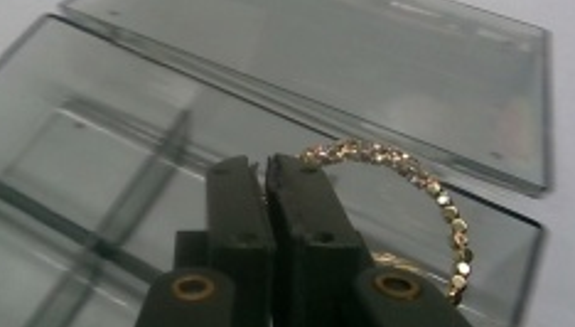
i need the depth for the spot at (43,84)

22.4cm or so.

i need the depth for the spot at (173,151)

20.5cm or so.

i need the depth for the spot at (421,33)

26.3cm or so.

